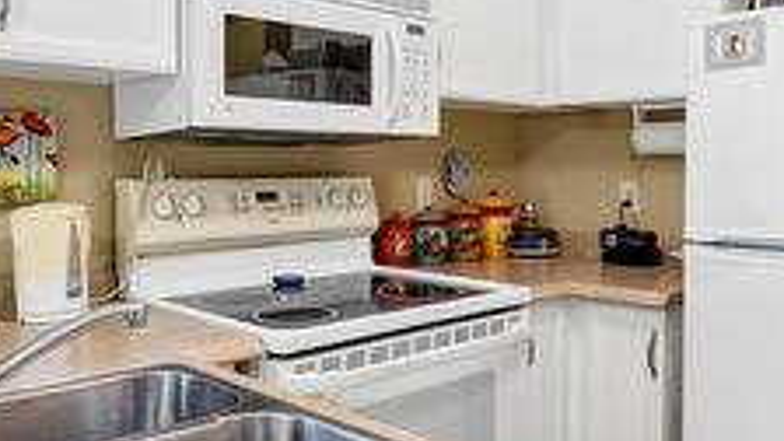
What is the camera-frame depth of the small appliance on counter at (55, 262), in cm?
172.4
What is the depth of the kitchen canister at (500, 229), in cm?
287.5
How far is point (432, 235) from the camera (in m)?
2.66
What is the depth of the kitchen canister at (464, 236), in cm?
279.1
